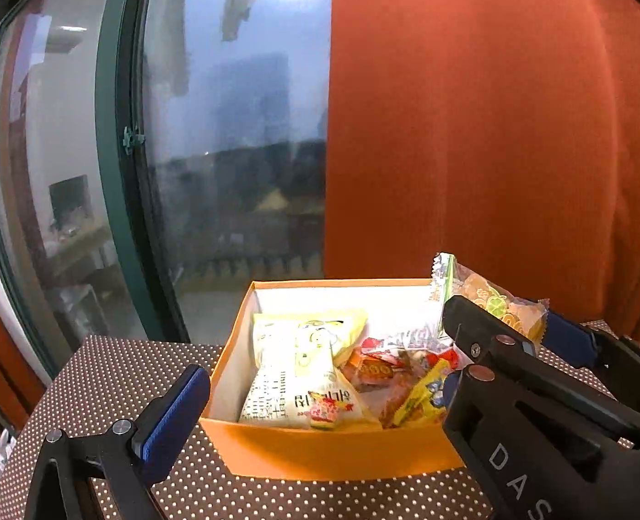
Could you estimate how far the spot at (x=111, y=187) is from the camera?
43.6 cm or so.
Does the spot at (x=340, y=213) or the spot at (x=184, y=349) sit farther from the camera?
the spot at (x=184, y=349)
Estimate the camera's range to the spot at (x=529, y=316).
Its depth is about 10.5 cm.
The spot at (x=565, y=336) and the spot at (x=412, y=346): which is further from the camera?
It's the spot at (x=412, y=346).
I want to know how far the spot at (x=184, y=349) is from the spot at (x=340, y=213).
Close to 33.6 cm.
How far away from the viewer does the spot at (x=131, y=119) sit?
The spot at (x=131, y=119) sits about 42.6 cm away.
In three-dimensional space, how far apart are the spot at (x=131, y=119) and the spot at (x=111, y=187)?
Roughly 14.5 cm.
